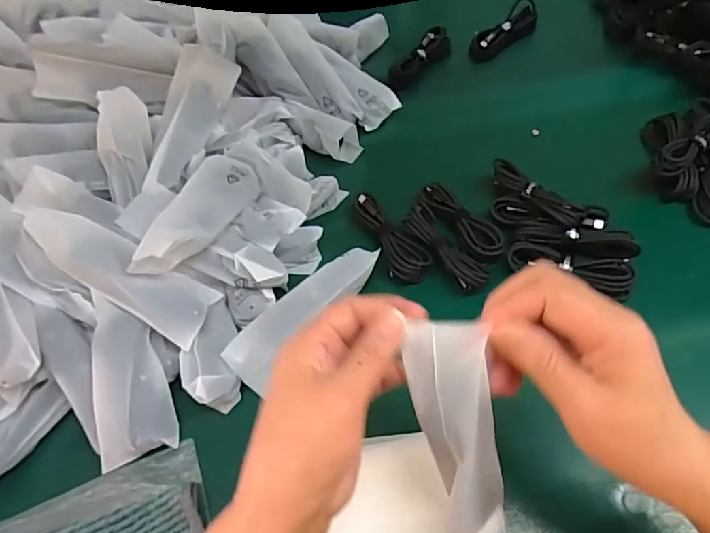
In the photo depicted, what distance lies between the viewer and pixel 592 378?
8.56 inches

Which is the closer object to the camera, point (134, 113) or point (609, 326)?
point (609, 326)

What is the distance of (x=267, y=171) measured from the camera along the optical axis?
51.9 centimetres

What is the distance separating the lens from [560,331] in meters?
0.222

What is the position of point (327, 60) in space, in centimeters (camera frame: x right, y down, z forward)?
(-2.8, -23.6, 58.3)

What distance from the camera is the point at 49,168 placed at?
44.9cm

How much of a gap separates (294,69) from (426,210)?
238mm

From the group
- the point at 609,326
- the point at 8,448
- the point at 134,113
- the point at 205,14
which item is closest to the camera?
the point at 609,326

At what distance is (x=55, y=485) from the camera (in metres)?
0.476

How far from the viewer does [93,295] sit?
0.435m

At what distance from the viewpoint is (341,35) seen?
2.015ft

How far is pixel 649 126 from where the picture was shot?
1.680 ft

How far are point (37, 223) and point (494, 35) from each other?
1.771 feet

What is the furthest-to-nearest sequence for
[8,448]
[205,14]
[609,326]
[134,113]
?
[205,14] > [134,113] > [8,448] > [609,326]

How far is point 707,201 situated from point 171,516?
53.5 cm

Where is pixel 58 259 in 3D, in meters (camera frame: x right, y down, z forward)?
(-0.236, -0.006, 0.438)

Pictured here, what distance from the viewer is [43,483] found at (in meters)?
0.466

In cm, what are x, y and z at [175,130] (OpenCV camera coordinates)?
(-16.0, -12.4, 48.1)

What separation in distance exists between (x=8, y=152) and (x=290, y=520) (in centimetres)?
42.1

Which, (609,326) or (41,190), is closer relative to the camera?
(609,326)

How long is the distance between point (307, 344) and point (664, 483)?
0.597 feet

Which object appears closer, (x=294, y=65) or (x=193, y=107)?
(x=193, y=107)

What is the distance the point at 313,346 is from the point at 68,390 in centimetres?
26.6
